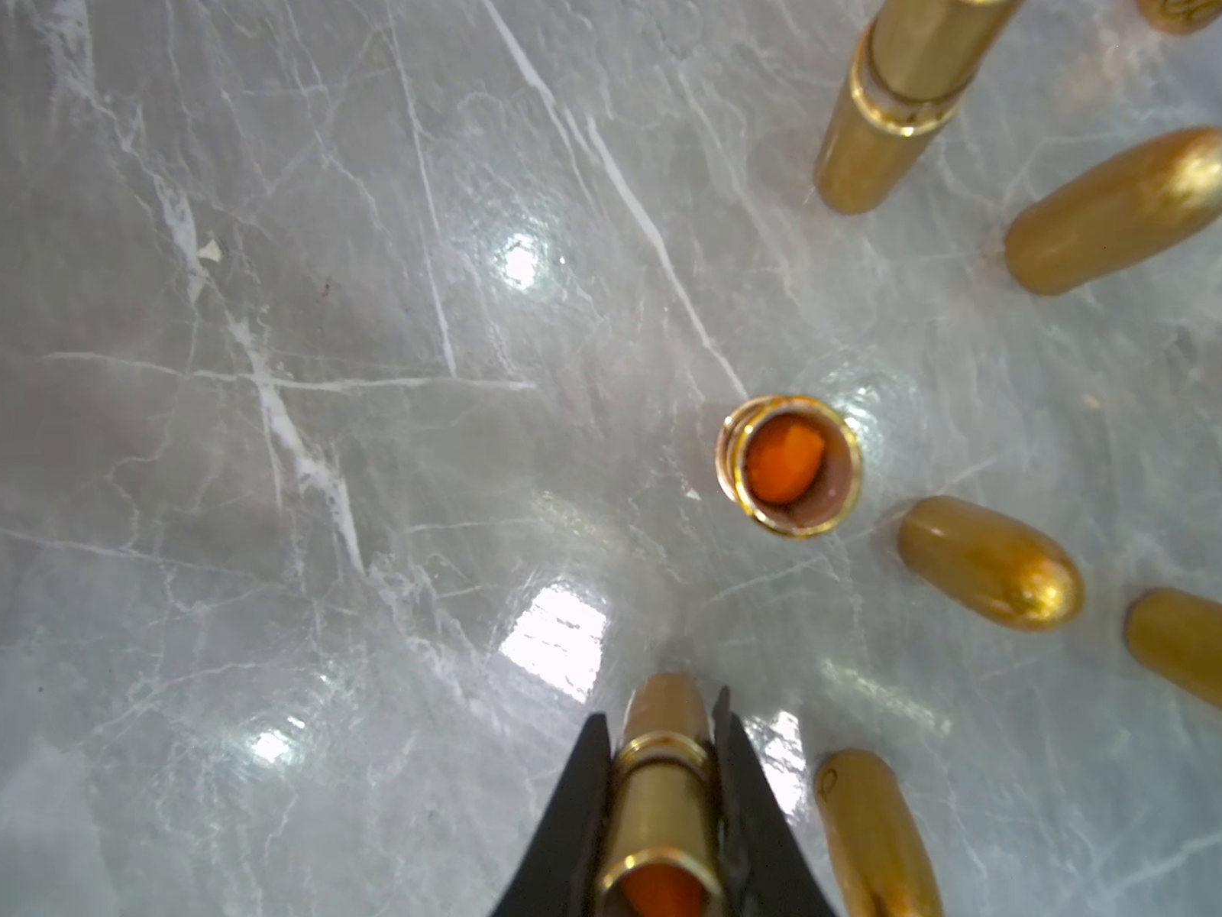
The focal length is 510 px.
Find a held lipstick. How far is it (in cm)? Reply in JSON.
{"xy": [664, 802], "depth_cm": 6.8}
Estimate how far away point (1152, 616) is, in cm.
11.0
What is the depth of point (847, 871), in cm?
9.8
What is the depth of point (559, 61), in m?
0.123
